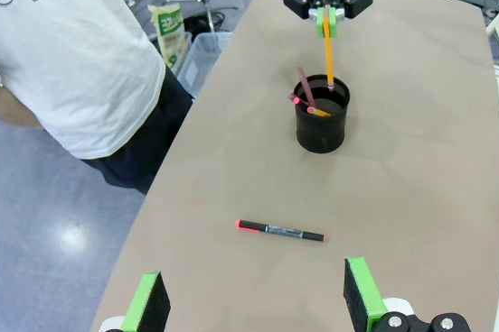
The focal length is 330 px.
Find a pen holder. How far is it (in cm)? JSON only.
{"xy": [320, 134], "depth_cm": 48.6}
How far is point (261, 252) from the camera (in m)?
0.476
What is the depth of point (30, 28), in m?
0.460
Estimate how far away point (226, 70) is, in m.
0.647
